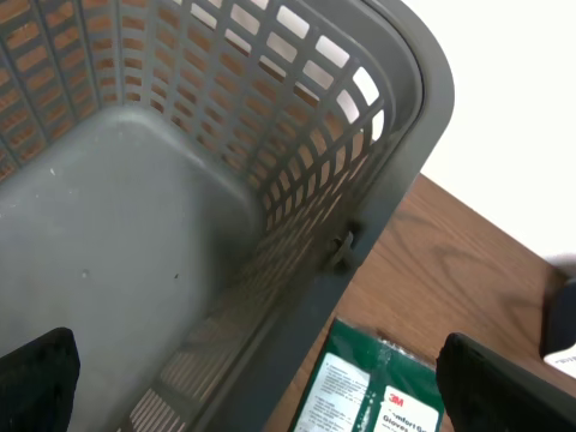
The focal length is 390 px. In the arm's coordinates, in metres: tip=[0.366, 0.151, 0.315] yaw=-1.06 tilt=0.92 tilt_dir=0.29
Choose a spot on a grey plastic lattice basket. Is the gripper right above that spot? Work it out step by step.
Grey plastic lattice basket: pixel (151, 155)
Spot straight below the gripper: (165, 382)
Error right in the image: about -0.043 m
Error up in the image: about 0.245 m
Image right, in the arm's axes = (cos(yaw), sin(yaw)) = (cos(-1.06), sin(-1.06)) = (0.489, -0.872)
Image up, in the arm's axes = (-sin(yaw), cos(yaw)) = (0.872, 0.489)
Move = error right * image right + error up * image up = -0.043 * (0.489, -0.872) + 0.245 * (0.872, 0.489) = (0.193, 0.157) m
New position = tip + move = (0.366, 0.151) + (0.193, 0.157) = (0.559, 0.308) m
Length of the move = sqrt(0.193^2 + 0.157^2) = 0.249 m
Lined up (within 0.02 m)? 0.249 >= 0.02, so no
